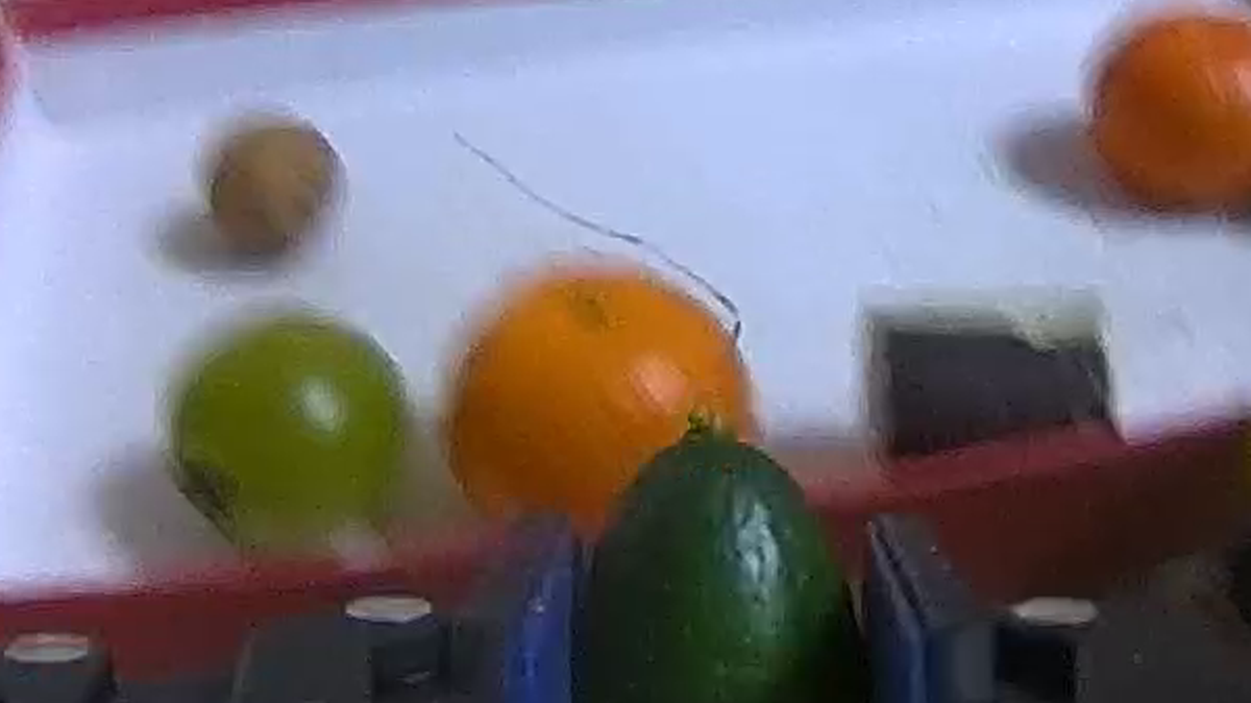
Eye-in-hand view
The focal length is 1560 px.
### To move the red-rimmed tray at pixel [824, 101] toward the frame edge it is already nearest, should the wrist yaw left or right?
Left

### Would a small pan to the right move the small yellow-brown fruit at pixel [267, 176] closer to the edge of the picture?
Yes

